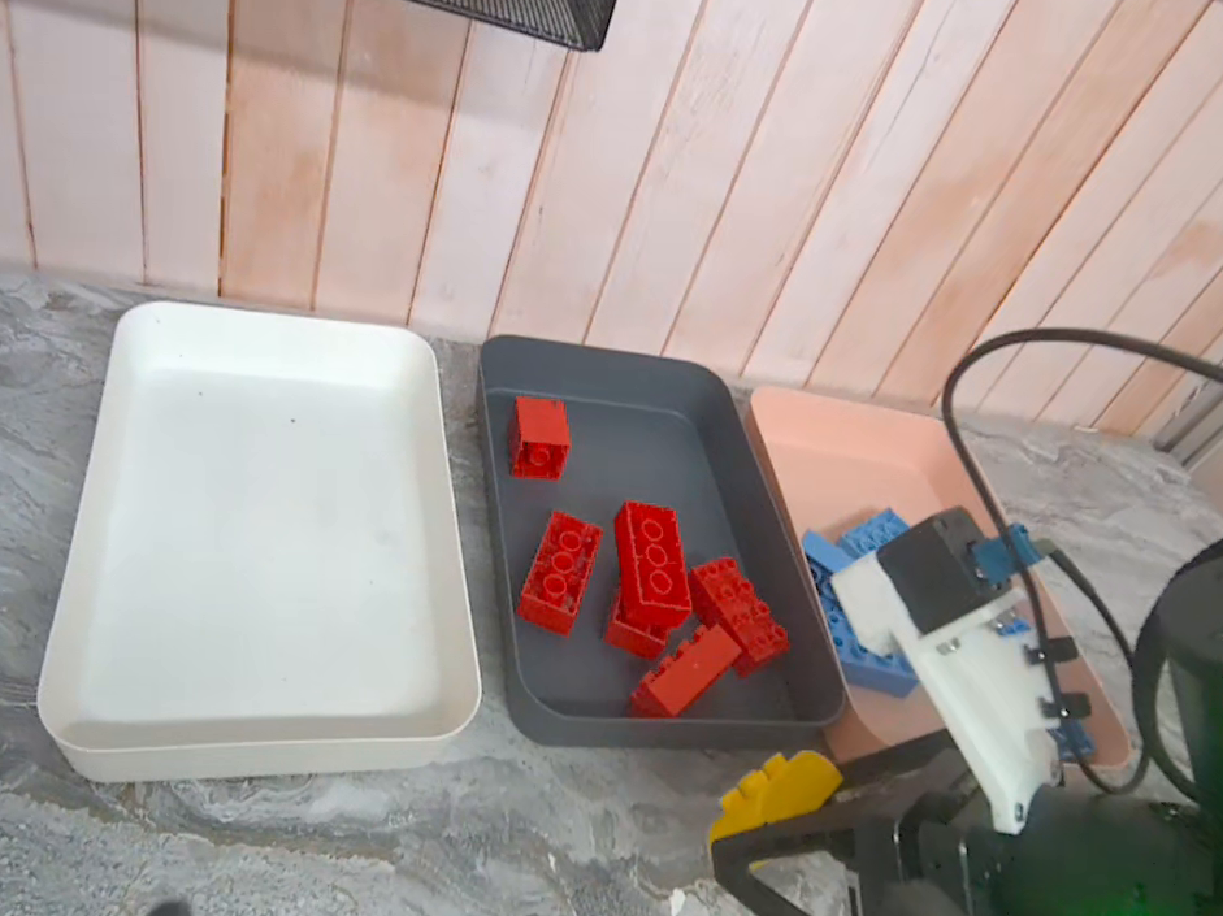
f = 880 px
**To bring the white tray at (259, 641) to the dark grey tray at (658, 430), is the motion to the right or to the left in the image?**
Right

**With the dark grey tray at (658, 430) as the fixed target, is the white tray at (259, 641) moved down or up in the image?**
Up

**Is the gripper opening of 8cm too narrow to fit around the dark grey tray at (658, 430)? Yes or no?**
Yes

**Compared with the white tray at (259, 641), is the dark grey tray at (658, 430) closer to the camera or farther from it?**
Farther

